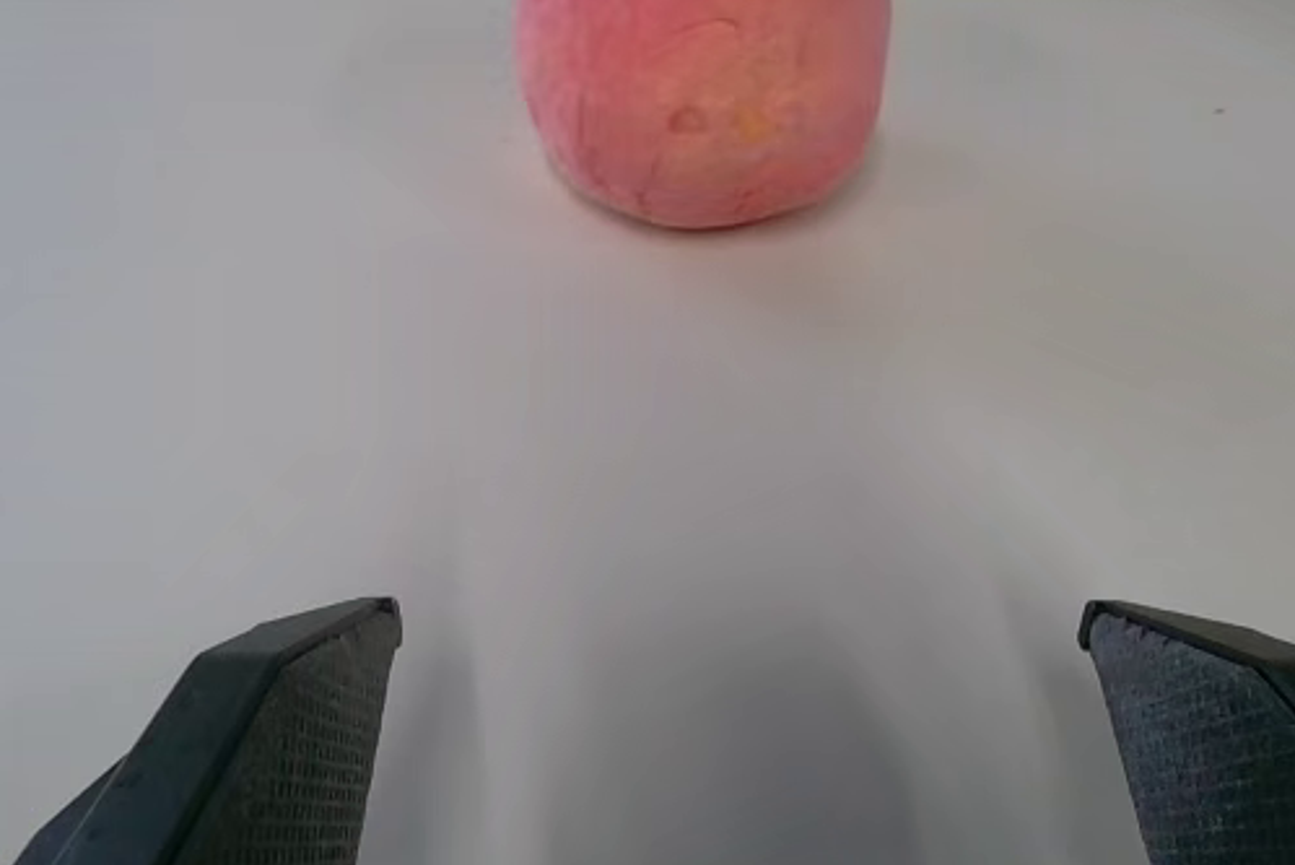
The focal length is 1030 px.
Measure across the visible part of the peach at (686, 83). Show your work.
Real size ≈ 6.2 cm
Endpoints: (520, 83), (881, 83)
Apparent size = 881 - 520 = 361 px
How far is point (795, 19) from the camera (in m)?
0.157
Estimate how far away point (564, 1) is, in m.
0.164
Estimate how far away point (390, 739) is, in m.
0.121
